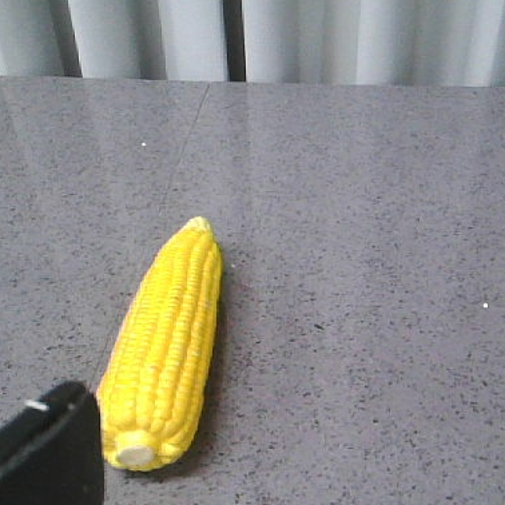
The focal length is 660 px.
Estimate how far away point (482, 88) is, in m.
0.670
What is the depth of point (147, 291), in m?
0.353
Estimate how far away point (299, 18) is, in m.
0.670
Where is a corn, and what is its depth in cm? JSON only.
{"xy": [154, 380], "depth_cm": 29.9}
